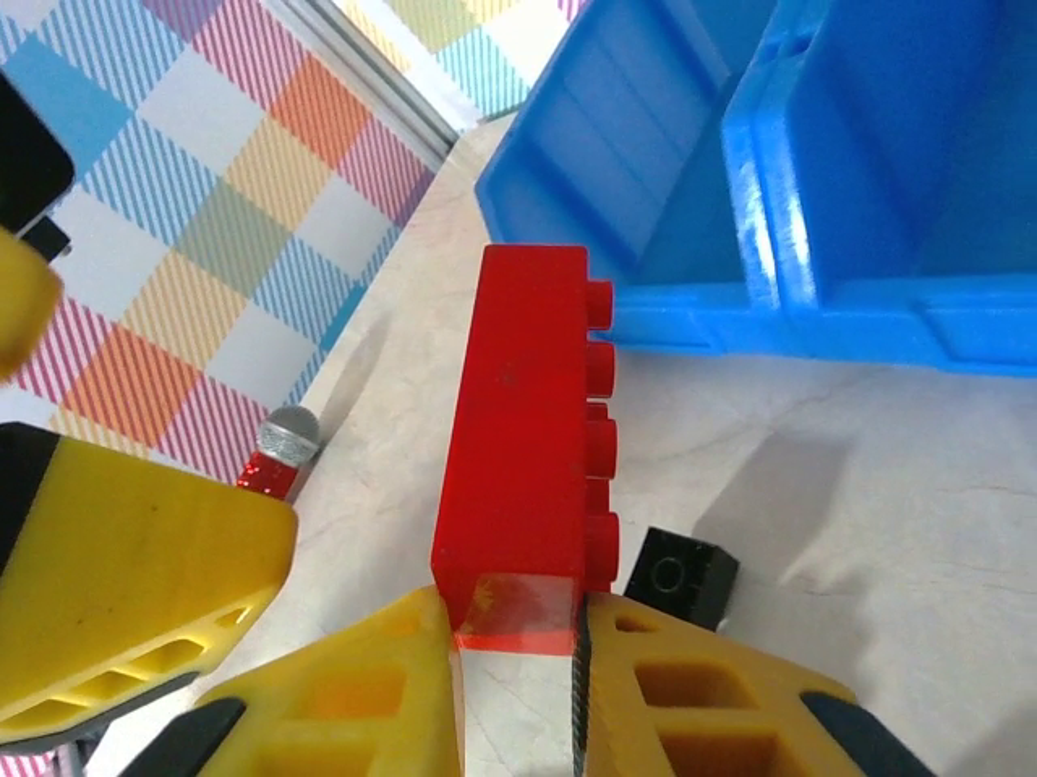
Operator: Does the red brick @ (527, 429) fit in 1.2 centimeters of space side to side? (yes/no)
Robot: no
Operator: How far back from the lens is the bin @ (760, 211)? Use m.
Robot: 0.208 meters
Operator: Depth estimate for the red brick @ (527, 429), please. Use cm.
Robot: 9.1 centimeters
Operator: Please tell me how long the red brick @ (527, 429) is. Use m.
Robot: 0.069 meters
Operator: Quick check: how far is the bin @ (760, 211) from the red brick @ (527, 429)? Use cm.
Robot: 15.6 centimeters
